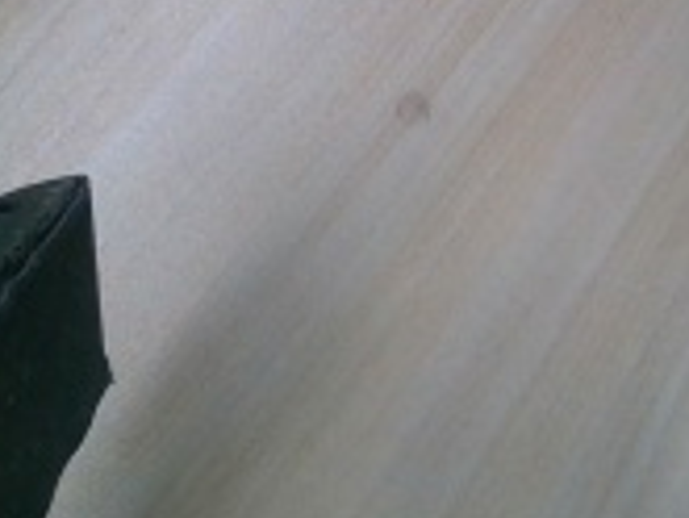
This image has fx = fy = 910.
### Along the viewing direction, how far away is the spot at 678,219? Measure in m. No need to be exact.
around 0.16 meters

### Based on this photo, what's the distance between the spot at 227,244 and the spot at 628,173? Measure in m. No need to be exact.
around 0.07 meters

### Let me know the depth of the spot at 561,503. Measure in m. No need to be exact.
around 0.15 meters

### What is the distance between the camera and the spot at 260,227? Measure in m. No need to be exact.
around 0.15 meters

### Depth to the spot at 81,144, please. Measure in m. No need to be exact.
around 0.15 meters

